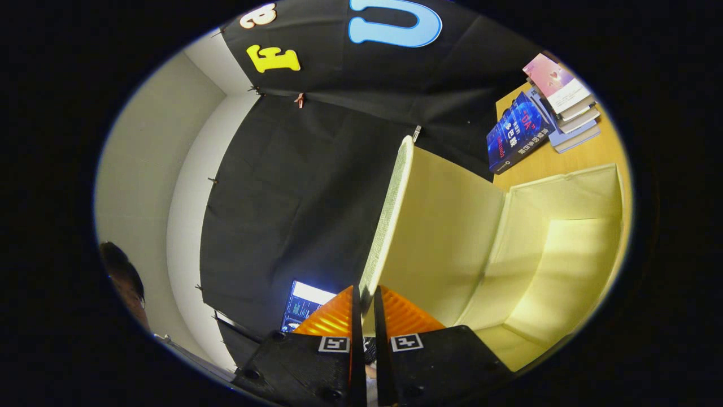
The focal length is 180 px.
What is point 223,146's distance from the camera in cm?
113.1

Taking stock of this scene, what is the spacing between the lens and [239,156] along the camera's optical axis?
975 millimetres

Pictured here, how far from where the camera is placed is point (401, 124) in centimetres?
93.2

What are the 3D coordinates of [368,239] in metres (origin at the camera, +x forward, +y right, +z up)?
(0.876, 0.009, -0.157)

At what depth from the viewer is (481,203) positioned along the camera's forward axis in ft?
0.636

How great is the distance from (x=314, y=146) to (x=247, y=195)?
520mm

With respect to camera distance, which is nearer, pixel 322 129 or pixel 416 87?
pixel 416 87

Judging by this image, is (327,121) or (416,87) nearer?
(416,87)

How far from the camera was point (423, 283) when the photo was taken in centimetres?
17.3

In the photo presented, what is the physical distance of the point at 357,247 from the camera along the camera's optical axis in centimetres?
87.3

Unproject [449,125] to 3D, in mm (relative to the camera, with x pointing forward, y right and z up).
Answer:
(821, 440, 519)

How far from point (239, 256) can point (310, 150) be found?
32.93 inches

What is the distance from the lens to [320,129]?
96.2cm

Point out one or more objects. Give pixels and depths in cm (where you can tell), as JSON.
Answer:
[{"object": "storage box", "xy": [565, 265]}, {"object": "raised lid", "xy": [435, 226], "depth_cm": 17.9}]

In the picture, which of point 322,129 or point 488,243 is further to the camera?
point 322,129

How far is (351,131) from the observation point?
0.949 metres

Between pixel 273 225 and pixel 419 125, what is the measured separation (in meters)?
1.006

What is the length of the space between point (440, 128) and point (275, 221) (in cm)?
105.3
